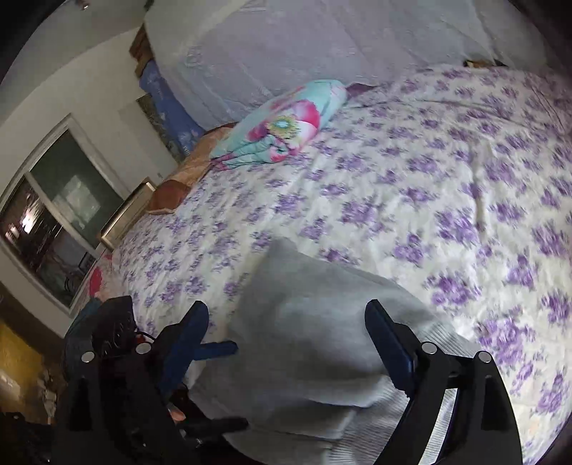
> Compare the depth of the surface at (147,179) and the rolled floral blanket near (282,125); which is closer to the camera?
The rolled floral blanket near (282,125)
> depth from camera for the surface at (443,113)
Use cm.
38.1 cm
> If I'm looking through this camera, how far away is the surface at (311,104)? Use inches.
22.7 in
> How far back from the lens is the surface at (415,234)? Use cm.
25.6 cm
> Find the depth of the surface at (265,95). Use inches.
33.8 in
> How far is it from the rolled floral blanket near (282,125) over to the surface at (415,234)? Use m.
0.451 m
